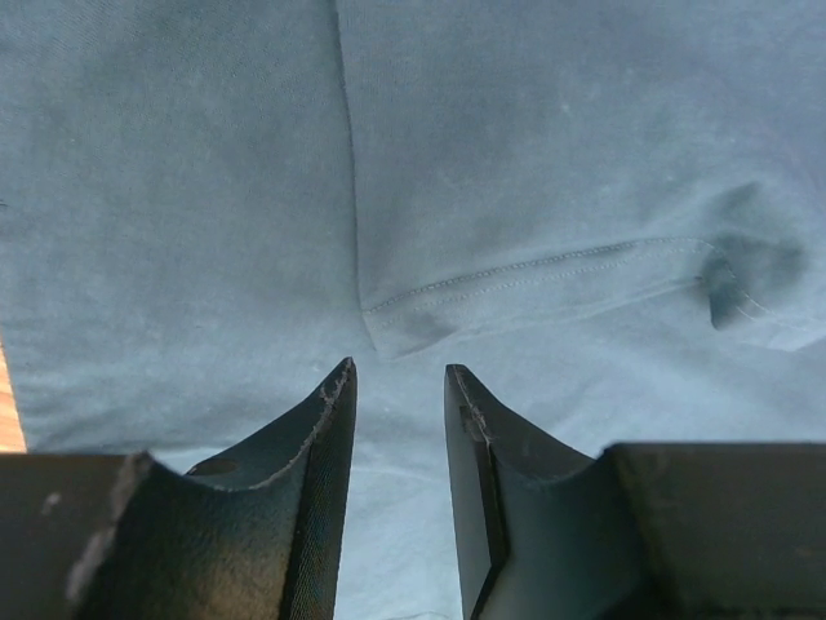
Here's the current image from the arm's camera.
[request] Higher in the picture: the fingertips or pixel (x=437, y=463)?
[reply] the fingertips
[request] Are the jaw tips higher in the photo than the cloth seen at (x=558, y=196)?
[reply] no
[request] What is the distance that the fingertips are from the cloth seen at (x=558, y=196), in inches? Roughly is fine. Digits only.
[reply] 3
